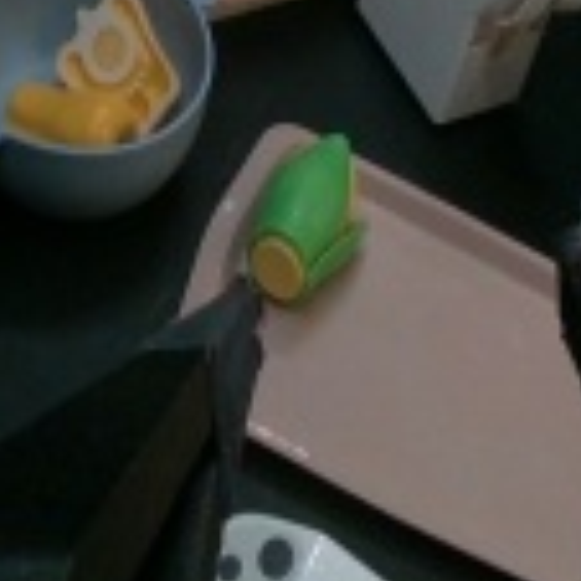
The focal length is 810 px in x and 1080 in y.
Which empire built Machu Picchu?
The Inca Empire
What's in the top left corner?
It's a blue-grey bowl with yellow and white toy-like pieces in it.
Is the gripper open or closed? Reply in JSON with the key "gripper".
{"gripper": "closed"}
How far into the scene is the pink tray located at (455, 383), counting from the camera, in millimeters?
It's 424 millimeters away.
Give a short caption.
Robot gripper reaching for toy corn
